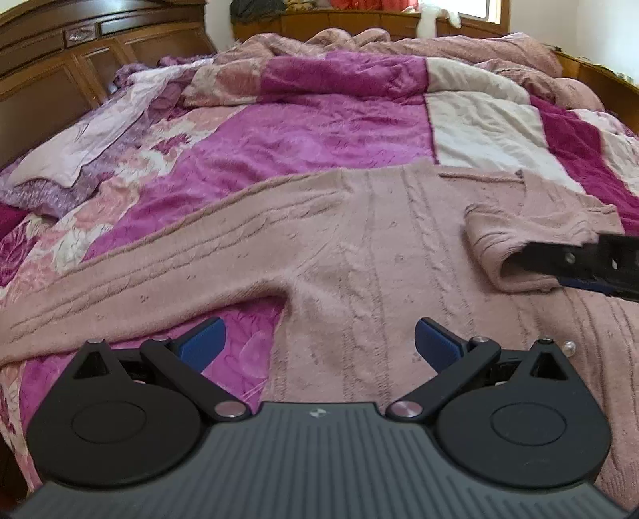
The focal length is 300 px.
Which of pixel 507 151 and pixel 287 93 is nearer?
pixel 507 151

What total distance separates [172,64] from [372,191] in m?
1.299

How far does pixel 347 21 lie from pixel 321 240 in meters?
2.214

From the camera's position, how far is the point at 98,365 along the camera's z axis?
0.233 feet

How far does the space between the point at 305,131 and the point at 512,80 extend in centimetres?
61.9

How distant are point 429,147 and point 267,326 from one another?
1.269 feet

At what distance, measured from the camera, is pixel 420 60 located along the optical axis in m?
0.571

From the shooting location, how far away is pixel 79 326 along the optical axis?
7.89 inches

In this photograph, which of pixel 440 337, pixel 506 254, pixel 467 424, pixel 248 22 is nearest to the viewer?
pixel 467 424

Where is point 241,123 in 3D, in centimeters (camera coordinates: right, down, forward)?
(-15.6, -25.4, 54.5)

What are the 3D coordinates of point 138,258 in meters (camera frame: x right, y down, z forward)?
(-0.183, 0.008, 0.262)

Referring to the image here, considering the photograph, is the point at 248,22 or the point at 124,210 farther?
the point at 248,22

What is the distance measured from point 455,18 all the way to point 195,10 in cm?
174.5

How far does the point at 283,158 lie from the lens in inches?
15.86

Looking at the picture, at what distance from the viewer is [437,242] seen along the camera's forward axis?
26.8 cm

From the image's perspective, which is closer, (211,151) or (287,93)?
(211,151)

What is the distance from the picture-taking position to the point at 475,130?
49.1 centimetres

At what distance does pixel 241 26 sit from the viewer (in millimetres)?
1791

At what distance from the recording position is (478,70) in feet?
1.802

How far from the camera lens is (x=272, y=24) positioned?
1.774 m

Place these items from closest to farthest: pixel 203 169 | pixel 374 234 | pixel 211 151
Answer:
pixel 374 234 → pixel 203 169 → pixel 211 151

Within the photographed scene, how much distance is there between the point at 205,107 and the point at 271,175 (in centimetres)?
44.0

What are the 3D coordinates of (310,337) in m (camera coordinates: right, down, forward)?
(-0.007, 0.058, 0.196)
